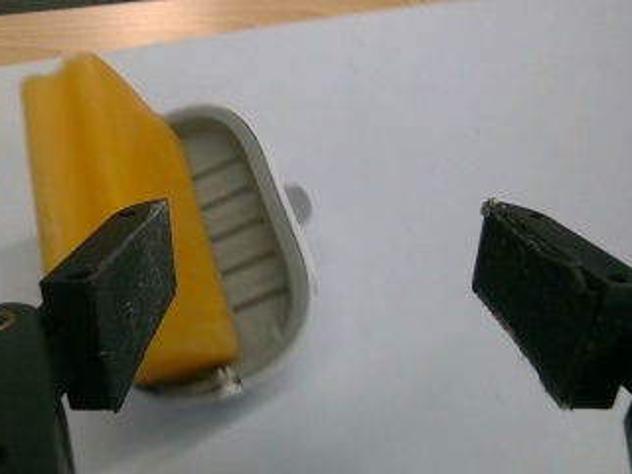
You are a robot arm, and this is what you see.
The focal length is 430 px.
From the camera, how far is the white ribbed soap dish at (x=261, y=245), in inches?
7.5

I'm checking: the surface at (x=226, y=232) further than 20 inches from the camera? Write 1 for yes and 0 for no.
0

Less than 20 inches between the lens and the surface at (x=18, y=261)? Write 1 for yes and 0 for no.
1

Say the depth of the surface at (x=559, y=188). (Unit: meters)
0.327

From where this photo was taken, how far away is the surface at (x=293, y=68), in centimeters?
30.0

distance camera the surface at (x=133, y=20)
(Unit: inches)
11.3

